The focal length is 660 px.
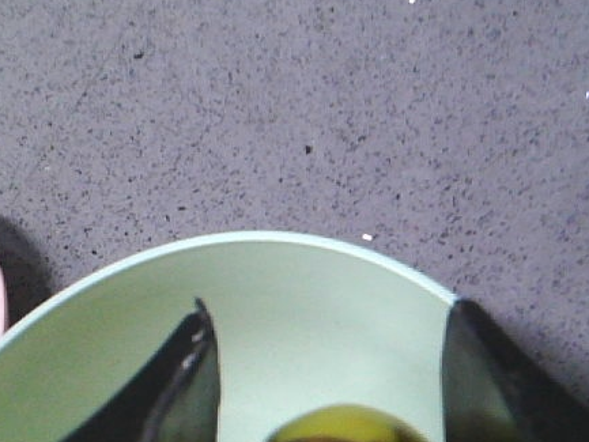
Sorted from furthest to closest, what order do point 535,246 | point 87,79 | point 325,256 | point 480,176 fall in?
1. point 87,79
2. point 480,176
3. point 535,246
4. point 325,256

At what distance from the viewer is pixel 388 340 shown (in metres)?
0.221

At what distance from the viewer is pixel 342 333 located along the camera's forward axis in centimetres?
22.9

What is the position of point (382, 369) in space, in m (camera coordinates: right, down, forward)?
(0.031, 0.051, 0.233)

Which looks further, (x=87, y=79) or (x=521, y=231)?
(x=87, y=79)

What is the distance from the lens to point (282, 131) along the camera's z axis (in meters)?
0.348

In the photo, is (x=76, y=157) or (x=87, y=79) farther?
(x=87, y=79)

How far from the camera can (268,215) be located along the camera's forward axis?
323mm

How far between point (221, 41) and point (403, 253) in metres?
0.175

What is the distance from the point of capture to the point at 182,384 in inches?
3.60

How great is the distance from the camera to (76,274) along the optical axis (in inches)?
12.82

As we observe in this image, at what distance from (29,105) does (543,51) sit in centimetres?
28.9

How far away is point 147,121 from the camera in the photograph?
366 mm

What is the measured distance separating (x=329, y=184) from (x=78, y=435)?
0.826 ft

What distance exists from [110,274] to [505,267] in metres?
0.169

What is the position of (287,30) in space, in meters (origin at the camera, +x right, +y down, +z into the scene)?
(-0.004, -0.112, 0.384)

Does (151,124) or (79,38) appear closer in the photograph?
(151,124)

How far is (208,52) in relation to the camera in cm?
38.5

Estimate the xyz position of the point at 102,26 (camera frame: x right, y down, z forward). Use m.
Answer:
(-0.119, -0.121, 0.411)

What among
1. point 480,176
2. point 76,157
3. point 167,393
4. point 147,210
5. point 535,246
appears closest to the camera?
point 167,393

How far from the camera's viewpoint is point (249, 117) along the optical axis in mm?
356

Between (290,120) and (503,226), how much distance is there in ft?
0.403

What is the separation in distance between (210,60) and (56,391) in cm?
21.5
